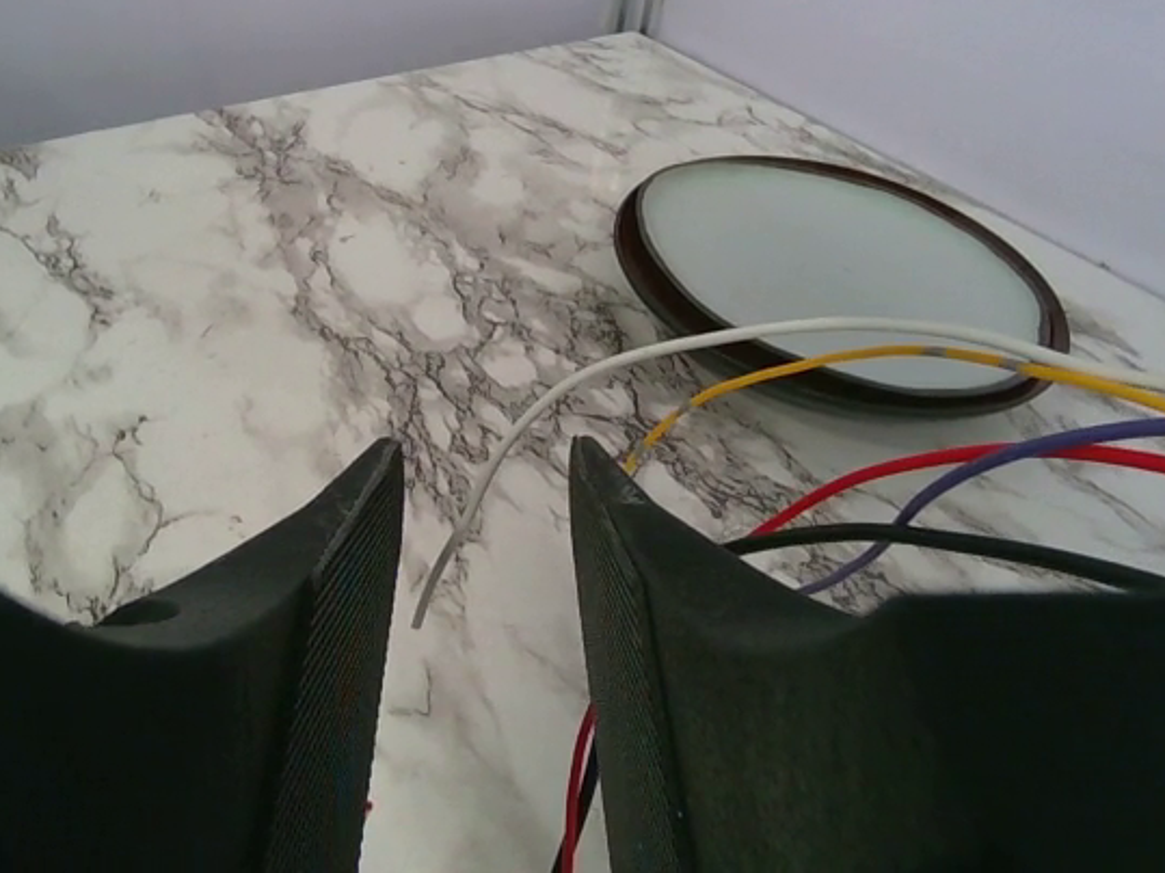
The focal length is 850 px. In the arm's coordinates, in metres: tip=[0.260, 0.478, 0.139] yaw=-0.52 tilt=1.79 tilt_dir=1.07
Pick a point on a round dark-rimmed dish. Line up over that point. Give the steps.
Round dark-rimmed dish: at (835, 387)
Spot straight below the gripper: (458, 793)
Gap right in the image ~ 0.138 m
Gap up in the image ~ 0.146 m
Image right, in the arm's axes = (cos(yaw), sin(yaw)) = (cos(-0.52), sin(-0.52)) = (0.868, -0.497)
Image up, in the arm's axes = (-sin(yaw), cos(yaw)) = (0.497, 0.868)
Move = gap right * image right + gap up * image up = 0.138 * (0.868, -0.497) + 0.146 * (0.497, 0.868) = (0.192, 0.058) m
Target = tip + move = (0.260, 0.478) + (0.192, 0.058) = (0.452, 0.536) m
Length of the move = sqrt(0.192**2 + 0.058**2) = 0.201 m
Lined up to begin with (within 0.02 m)? 0.201 >= 0.02, so no
